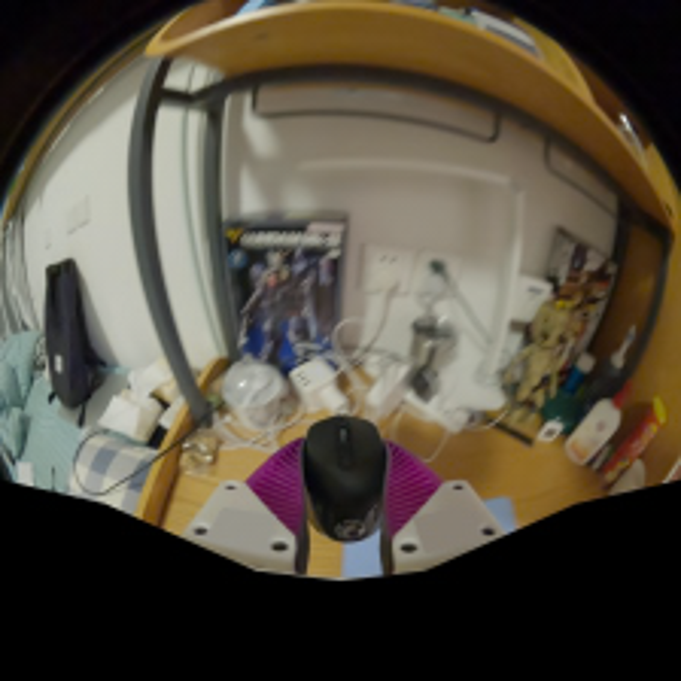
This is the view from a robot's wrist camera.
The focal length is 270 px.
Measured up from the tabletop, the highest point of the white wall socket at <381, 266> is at 24.3 centimetres.
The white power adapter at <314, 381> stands 6.2 centimetres high.
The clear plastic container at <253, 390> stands 10.4 centimetres high.
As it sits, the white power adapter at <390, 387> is 10.0 centimetres tall.
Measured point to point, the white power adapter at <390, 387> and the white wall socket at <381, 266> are 21.0 centimetres apart.
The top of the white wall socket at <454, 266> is 24.6 centimetres above the tabletop.
